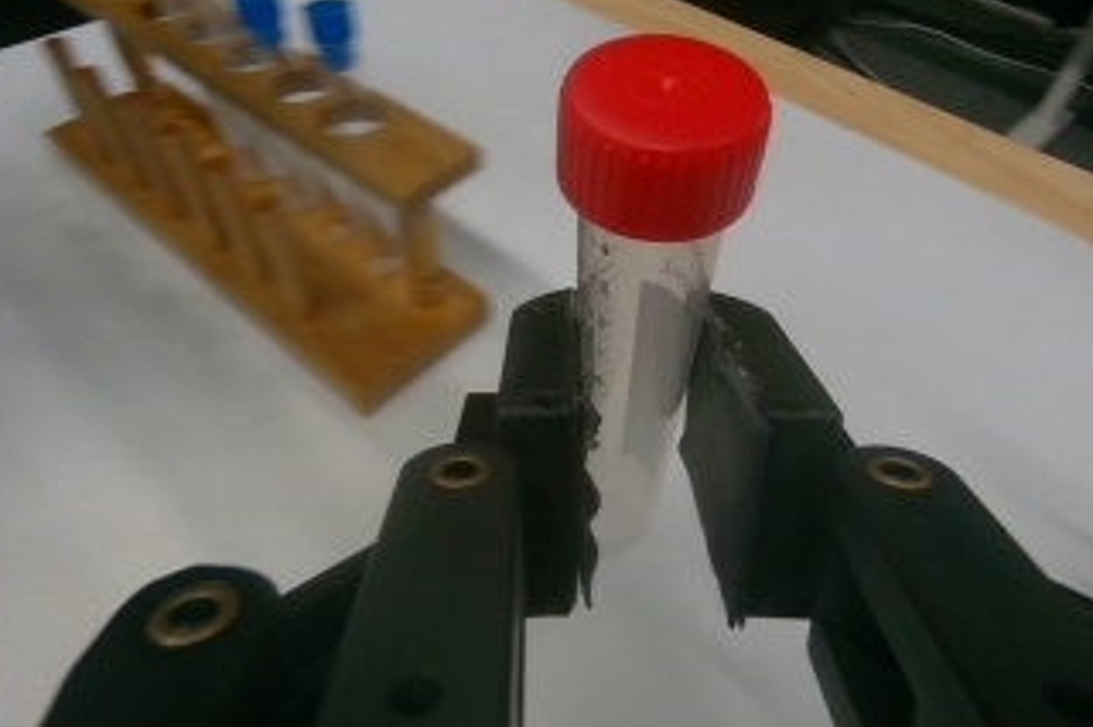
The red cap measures 1.6 centimeters across.
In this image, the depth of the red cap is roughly 5.9 centimeters.
